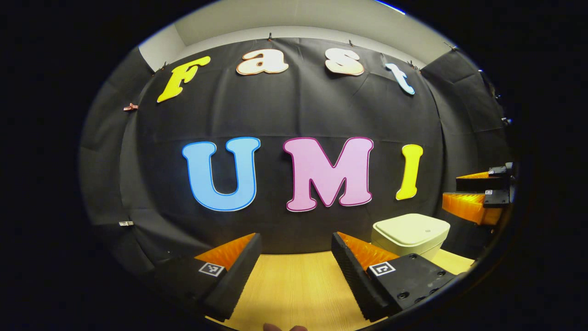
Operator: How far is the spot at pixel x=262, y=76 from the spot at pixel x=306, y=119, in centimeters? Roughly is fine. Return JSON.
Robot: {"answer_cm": 25}
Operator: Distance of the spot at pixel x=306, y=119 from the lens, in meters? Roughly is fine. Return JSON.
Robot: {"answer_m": 0.43}
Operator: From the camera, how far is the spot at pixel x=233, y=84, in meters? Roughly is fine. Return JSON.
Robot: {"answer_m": 0.41}
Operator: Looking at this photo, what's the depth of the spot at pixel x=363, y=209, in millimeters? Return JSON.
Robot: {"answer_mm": 452}
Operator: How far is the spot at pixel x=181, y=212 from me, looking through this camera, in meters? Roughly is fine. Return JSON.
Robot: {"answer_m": 0.41}
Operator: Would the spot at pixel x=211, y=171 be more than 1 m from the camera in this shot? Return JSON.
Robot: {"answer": false}
